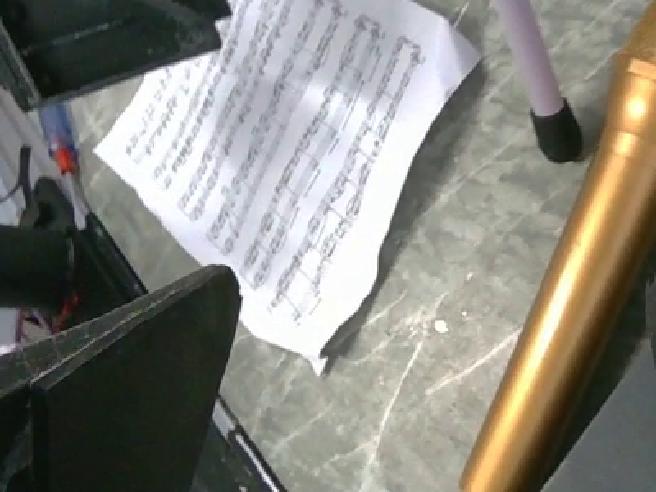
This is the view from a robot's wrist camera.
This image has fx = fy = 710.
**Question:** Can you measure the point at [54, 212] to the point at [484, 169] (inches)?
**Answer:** Approximately 16.5 inches.

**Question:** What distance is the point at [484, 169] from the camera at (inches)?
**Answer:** Approximately 13.2 inches.

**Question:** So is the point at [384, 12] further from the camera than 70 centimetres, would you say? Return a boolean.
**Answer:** False

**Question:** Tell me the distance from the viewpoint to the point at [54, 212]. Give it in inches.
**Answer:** Approximately 25.0 inches.

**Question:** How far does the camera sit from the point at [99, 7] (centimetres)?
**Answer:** Approximately 32.1 centimetres.

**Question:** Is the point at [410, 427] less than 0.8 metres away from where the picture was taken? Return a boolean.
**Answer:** True

